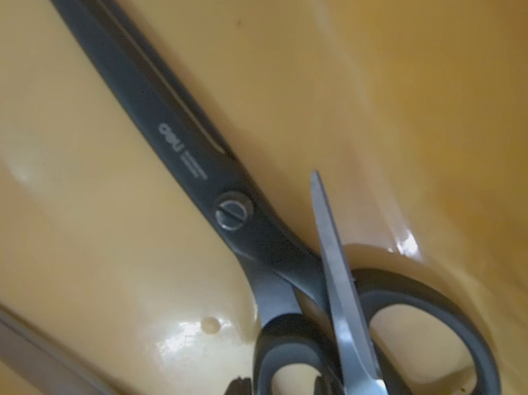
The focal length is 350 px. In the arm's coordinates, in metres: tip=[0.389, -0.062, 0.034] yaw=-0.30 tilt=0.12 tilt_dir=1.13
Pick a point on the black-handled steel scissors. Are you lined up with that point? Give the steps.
Black-handled steel scissors: at (282, 266)
Where the gripper would land: (288, 375)
Gap right in the image ~ -0.002 m
Gap up in the image ~ 0.032 m
Image right, in the arm's axes = (cos(yaw), sin(yaw)) = (cos(-0.30), sin(-0.30)) = (0.955, -0.296)
Image up, in the arm's axes = (-sin(yaw), cos(yaw)) = (0.296, 0.955)
Move = gap right * image right + gap up * image up = -0.002 * (0.955, -0.296) + 0.032 * (0.296, 0.955) = (0.008, 0.031) m
Target = tip + move = (0.389, -0.062) + (0.008, 0.031) = (0.397, -0.031) m
Distance to move = sqrt(0.008**2 + 0.031**2) = 0.032 m
Lined up (within 0.02 m)? 0.032 >= 0.02, so no
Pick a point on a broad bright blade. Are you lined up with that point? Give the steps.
Broad bright blade: at (69, 384)
Where the gripper would land: (288, 375)
Gap right in the image ~ -0.070 m
Gap up in the image ~ -0.013 m
Image right, in the arm's axes = (cos(yaw), sin(yaw)) = (cos(-0.30), sin(-0.30)) = (0.955, -0.296)
Image up, in the arm's axes = (-sin(yaw), cos(yaw)) = (0.296, 0.955)
Move = gap right * image right + gap up * image up = -0.070 * (0.955, -0.296) + (-0.013) * (0.296, 0.955) = (-0.071, 0.008) m
Target = tip + move = (0.389, -0.062) + (-0.071, 0.008) = (0.318, -0.054) m
Distance to move = sqrt((-0.071)**2 + 0.008**2) = 0.071 m
Lined up (within 0.02 m)? 0.071 >= 0.02, so no
